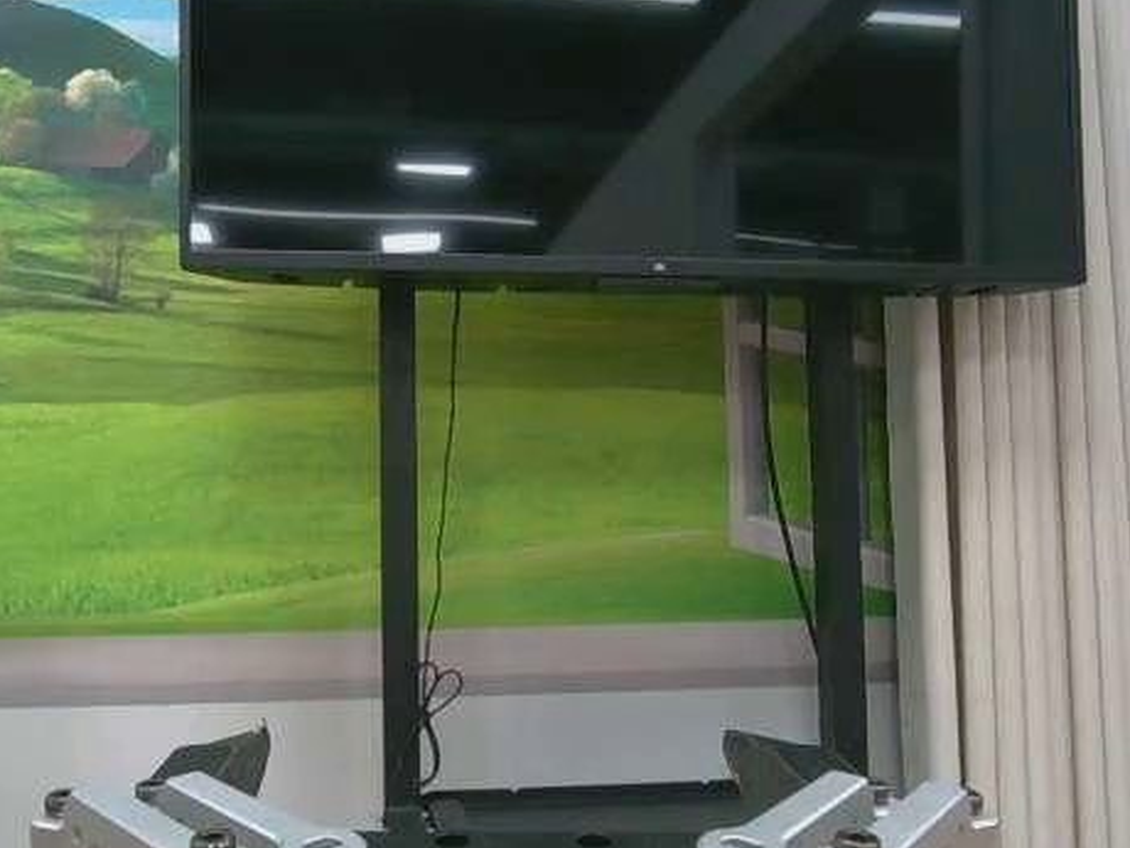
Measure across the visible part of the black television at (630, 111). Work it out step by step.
Actual size ≈ 94.8 cm
Edges: (183, 111), (1077, 111)
Size in pixels = 1077 − 183 = 894 px
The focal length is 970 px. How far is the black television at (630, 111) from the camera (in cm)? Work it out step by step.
Depth = focal length × actual size ÷ size in pixels = 970 × 94.8 ÷ 894 = 102.9 cm
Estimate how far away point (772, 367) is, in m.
1.234
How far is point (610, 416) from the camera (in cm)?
122.3
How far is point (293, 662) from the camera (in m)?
1.185
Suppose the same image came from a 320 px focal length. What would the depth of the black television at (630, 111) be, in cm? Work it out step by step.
Depth = focal length × actual size ÷ size in pixels = 320 × 94.8 ÷ 894 = 33.9 cm
